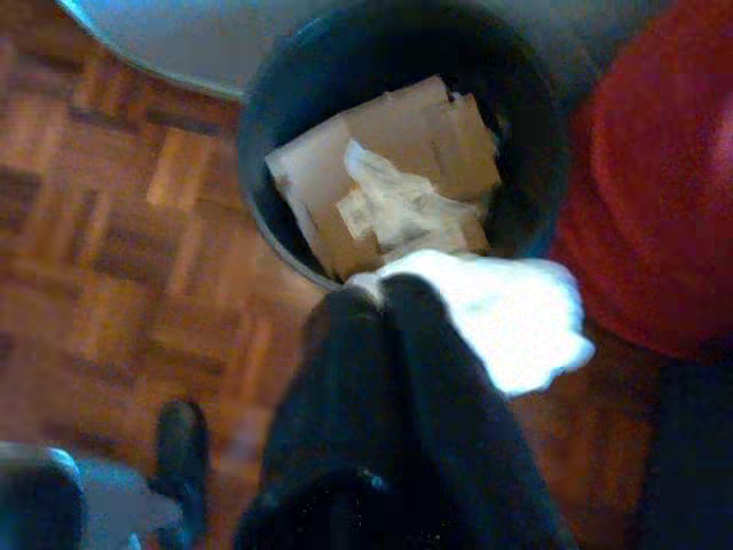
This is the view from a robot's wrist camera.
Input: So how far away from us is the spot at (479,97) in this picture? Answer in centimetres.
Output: 49.0 cm
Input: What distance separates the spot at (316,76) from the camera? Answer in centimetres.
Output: 50.5 cm
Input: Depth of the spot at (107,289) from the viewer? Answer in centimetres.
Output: 68.4 cm
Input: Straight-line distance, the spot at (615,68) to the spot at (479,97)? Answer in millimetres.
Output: 169 mm
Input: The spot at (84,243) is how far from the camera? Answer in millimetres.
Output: 694 mm
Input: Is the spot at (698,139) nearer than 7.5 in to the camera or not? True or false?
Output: false
